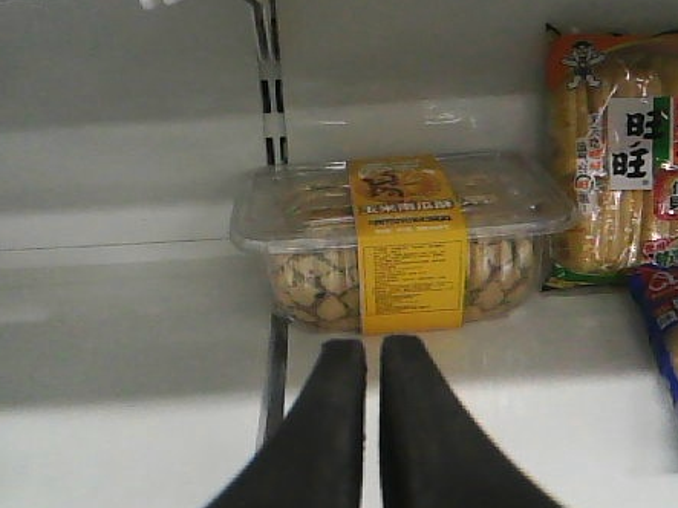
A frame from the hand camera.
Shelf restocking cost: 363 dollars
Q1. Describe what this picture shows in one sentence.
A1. A dark two-fingered gripper points towards a white shelf holding a clear plastic container of snacks with a yellow label, with colourful snack packets to its right.

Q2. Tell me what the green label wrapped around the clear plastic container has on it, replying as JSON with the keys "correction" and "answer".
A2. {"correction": "The label around the container is yellow, not green.", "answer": "It has printed Chinese text on it."}

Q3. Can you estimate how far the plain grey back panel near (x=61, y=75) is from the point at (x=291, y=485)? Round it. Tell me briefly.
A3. Roughly 58 cm.

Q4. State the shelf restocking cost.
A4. The shelf restocking cost is 363 dollars.

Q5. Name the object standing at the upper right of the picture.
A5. It is an orange and clear packet of long, pale snacks.

